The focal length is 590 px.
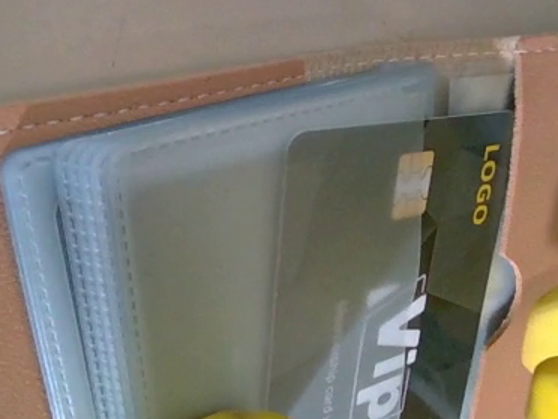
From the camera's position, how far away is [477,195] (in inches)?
4.21

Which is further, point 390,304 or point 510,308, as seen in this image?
point 510,308

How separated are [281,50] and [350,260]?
0.111 ft

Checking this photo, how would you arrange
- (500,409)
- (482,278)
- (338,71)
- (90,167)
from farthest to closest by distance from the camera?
1. (500,409)
2. (482,278)
3. (338,71)
4. (90,167)

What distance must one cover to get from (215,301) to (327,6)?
0.160 ft

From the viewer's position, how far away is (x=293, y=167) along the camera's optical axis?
3.17 inches

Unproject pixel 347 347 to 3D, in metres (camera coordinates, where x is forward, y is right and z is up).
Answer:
(0.098, 0.011, -0.023)

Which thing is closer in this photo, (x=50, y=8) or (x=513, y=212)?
(x=50, y=8)

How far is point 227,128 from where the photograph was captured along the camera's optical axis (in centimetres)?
7.4

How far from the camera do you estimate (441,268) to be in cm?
10.7

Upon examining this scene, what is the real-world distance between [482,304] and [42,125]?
90 mm

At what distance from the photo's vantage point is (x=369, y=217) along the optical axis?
9.1cm

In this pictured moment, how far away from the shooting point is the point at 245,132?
76 mm

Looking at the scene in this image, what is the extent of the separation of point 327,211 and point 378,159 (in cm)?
1.1

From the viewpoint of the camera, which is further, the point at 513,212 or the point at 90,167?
the point at 513,212

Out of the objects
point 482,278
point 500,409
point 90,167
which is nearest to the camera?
point 90,167

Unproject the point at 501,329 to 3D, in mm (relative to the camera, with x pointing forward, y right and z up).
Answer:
(128, 47, -26)

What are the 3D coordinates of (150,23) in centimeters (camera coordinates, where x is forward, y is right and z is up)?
(7.7, -1.7, 2.4)

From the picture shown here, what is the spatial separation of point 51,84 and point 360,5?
0.051 meters

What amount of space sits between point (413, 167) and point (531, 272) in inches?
2.02

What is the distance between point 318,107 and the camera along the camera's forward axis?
3.17 inches

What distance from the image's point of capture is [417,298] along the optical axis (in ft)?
0.346

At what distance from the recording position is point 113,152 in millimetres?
66
